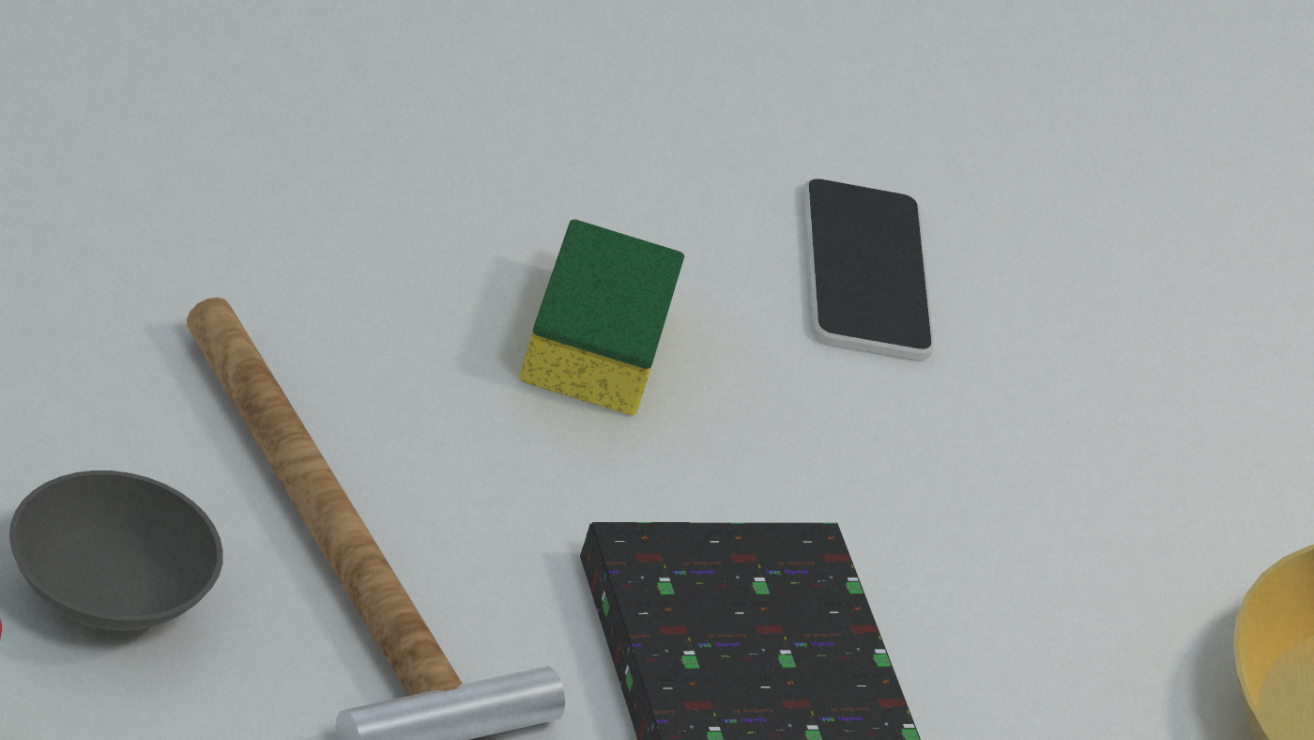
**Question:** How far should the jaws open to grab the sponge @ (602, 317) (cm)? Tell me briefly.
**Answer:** Maybe 6 centimeters.

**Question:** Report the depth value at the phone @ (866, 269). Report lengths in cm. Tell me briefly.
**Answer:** That's 222 centimeters.

